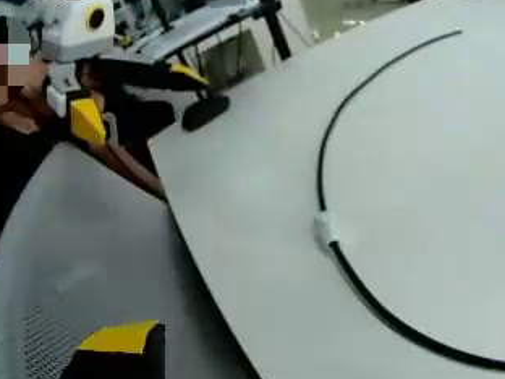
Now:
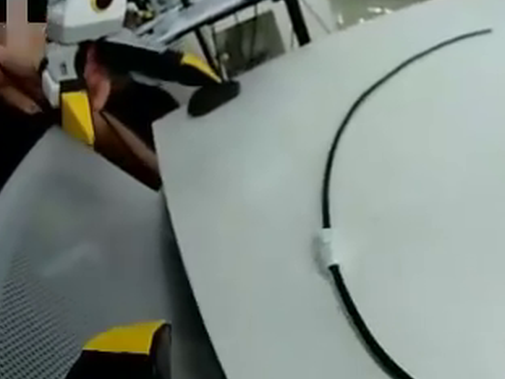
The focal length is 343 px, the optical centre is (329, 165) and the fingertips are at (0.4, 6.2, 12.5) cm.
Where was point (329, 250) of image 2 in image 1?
[328, 229]
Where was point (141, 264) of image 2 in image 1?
[155, 270]
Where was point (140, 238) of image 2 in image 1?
[150, 246]
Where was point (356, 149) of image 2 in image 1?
[345, 148]
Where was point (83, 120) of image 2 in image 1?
[95, 123]
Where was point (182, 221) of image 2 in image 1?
[188, 226]
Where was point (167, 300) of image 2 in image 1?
[182, 302]
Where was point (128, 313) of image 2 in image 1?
[148, 313]
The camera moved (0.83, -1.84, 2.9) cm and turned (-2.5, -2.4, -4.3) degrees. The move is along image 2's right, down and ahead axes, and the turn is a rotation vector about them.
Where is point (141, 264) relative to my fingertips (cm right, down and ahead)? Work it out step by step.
In image 1: (155, 270)
Lens distortion: too large to triangulate
Depth by eye ≈ 27.5 cm
Right of the camera ≈ -17.6 cm
Down from the camera ≈ 9.3 cm
Offset = (right, down, depth) - fingertips = (-17.6, 9.3, 27.5) - (0.4, 6.2, 12.5) = (-18.0, 3.1, 15.0) cm
Between the fingers? no
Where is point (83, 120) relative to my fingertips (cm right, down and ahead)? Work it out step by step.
In image 1: (95, 123)
Lens distortion: too large to triangulate
Depth by eye ≈ 19.5 cm
Right of the camera ≈ -17.5 cm
Down from the camera ≈ -3.2 cm
Offset = (right, down, depth) - fingertips = (-17.5, -3.2, 19.5) - (0.4, 6.2, 12.5) = (-17.9, -9.4, 7.0) cm
Between the fingers? no
